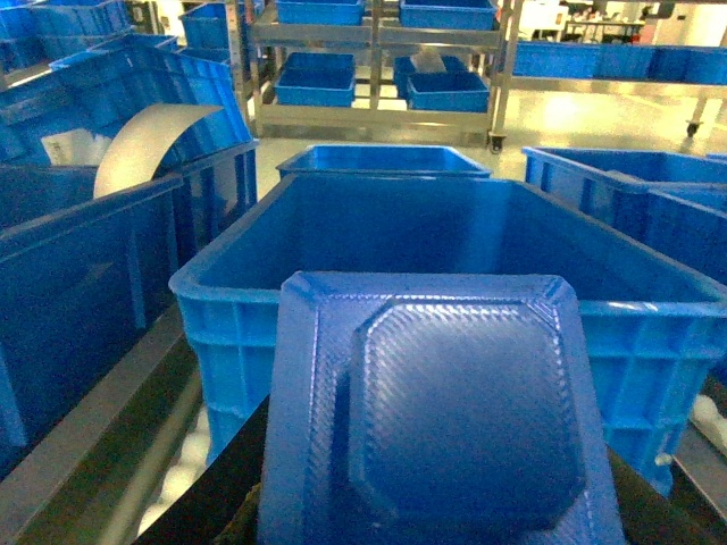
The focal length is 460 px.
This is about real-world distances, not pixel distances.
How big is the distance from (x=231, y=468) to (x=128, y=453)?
0.382 metres

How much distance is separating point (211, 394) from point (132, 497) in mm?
155

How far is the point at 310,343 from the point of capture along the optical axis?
6.4 cm

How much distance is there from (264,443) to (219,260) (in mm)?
248

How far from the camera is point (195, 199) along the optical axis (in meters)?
0.697

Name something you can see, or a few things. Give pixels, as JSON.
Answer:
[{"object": "crate", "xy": [454, 243]}]

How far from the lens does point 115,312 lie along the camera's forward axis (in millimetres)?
468

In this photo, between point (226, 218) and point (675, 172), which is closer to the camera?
point (226, 218)

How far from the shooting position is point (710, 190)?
0.608m

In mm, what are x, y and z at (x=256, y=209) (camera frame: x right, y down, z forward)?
(-112, -68, 427)

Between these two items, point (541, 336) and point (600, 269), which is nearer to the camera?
point (541, 336)

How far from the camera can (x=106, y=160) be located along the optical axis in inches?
22.57

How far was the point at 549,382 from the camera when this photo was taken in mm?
62

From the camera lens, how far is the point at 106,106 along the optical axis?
61.5 cm

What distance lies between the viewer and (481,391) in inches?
2.41

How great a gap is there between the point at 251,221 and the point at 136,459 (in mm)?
221

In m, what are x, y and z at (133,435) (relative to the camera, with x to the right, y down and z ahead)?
(-0.207, 0.131, 0.388)

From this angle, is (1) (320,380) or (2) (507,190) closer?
(1) (320,380)
